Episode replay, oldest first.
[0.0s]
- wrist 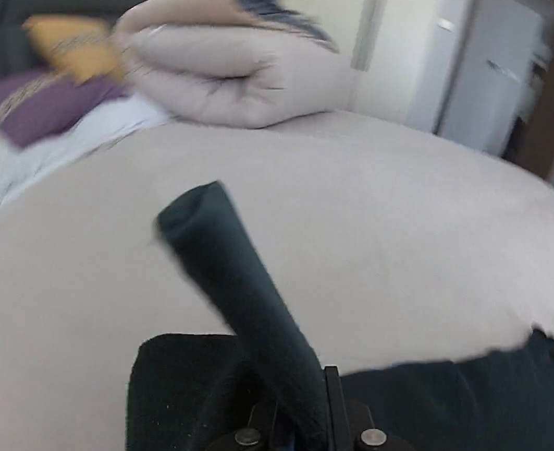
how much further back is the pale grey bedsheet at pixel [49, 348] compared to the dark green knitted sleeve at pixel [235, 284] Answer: Just about 14.1 cm.
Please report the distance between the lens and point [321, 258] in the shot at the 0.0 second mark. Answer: Close to 33.8 cm.
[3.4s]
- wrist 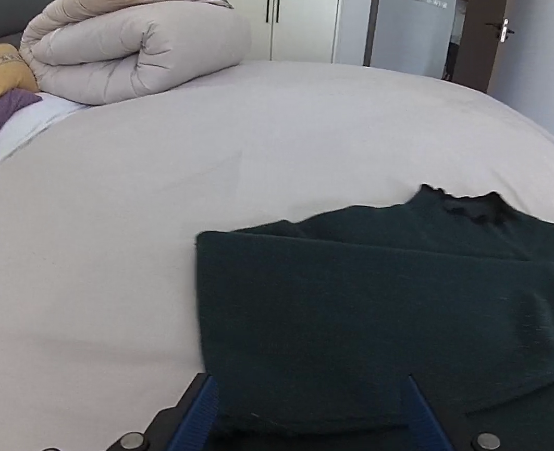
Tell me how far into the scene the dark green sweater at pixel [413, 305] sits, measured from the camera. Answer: Roughly 17.9 cm from the viewpoint.
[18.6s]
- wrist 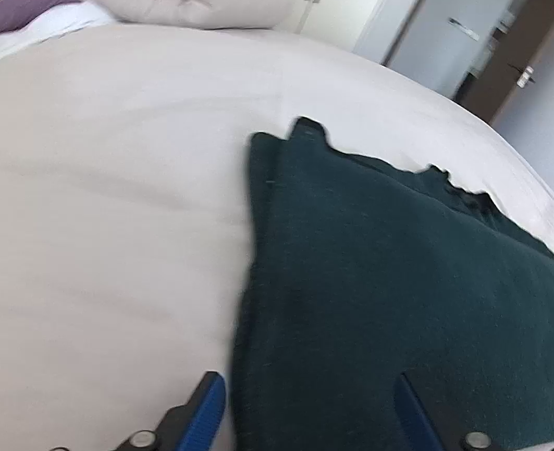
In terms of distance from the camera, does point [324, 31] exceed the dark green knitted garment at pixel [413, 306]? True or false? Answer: true
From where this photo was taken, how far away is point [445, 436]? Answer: Estimated at 6.0 cm.
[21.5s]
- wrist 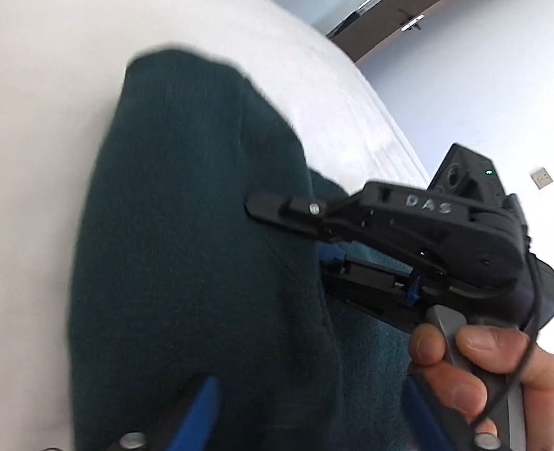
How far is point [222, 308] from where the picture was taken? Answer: The camera is 13.0 cm from point [222, 308].
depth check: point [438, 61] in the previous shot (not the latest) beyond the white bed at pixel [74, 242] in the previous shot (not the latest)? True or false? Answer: true
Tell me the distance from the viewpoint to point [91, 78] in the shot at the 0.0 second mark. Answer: Depth: 69.6 cm.
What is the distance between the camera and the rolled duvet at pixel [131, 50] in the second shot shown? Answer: It's roughly 70.3 cm from the lens.
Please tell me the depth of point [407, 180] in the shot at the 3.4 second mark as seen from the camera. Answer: Approximately 33.1 cm.
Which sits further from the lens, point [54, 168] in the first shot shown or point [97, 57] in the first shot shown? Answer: Point [97, 57] in the first shot shown, by depth.
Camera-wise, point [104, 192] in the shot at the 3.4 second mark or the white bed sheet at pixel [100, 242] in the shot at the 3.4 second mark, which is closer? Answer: The white bed sheet at pixel [100, 242] in the shot at the 3.4 second mark, it seems.
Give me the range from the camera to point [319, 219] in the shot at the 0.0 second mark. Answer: 41.3 cm or so.
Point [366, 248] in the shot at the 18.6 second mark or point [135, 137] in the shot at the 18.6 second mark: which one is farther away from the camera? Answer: Point [135, 137] in the shot at the 18.6 second mark.
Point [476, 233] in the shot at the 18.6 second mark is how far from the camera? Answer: I'd estimate 22.7 cm.
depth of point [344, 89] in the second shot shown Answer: 70.6 cm.
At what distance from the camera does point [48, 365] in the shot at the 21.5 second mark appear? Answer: I'd say 10.3 cm.
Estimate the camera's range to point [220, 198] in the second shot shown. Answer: Maybe 29.4 cm.
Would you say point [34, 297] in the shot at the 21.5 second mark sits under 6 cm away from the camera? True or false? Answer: false
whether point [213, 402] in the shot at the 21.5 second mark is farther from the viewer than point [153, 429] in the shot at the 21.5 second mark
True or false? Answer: true
